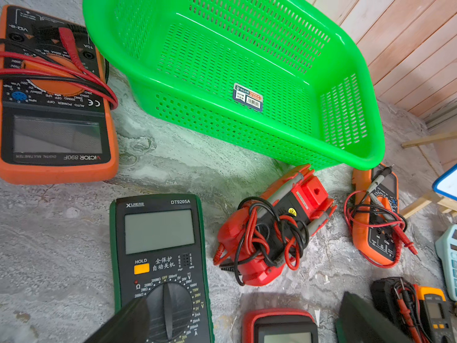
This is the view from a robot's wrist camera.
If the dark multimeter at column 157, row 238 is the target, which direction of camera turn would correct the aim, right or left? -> Left
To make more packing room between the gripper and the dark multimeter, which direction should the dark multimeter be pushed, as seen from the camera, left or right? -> Left
